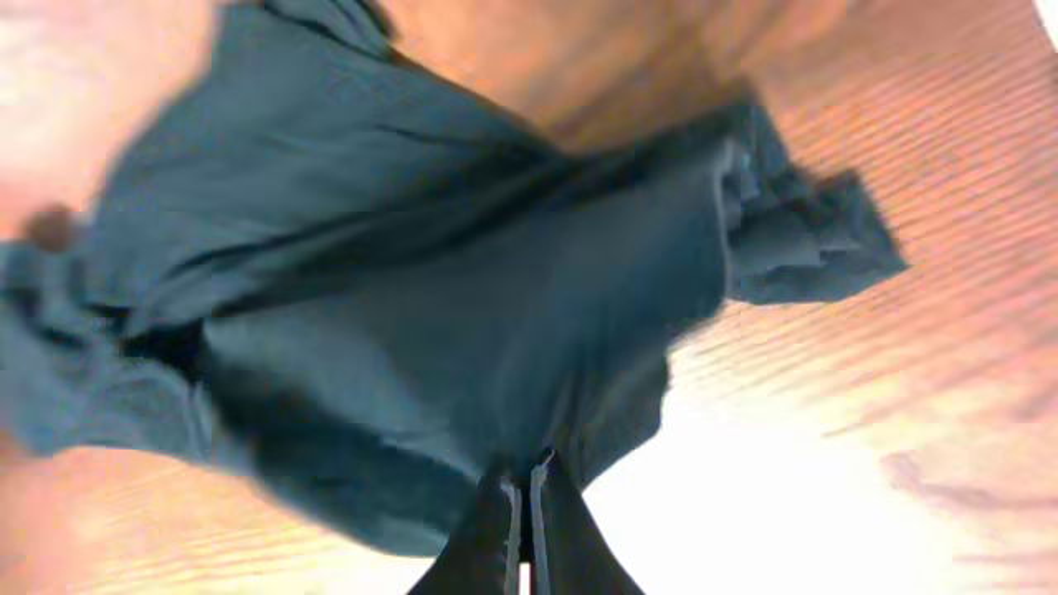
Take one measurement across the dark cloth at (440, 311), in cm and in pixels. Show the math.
True size ≈ 25.2 cm
Endpoints: (379, 548), (492, 110)
Size in the image = √((492 − 379)² + (548 − 110)²) = 452 px
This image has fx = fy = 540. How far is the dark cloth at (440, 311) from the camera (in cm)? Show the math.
Depth = focal length × true size / size in the image = 540 × 25.2 / 452 = 30.1 cm
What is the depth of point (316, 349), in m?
0.296
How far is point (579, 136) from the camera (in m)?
0.252
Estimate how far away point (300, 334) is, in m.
0.297
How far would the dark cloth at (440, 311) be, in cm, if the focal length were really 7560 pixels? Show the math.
Depth = focal length × true size / size in the image = 7560 × 25.2 / 452 = 421.5 cm
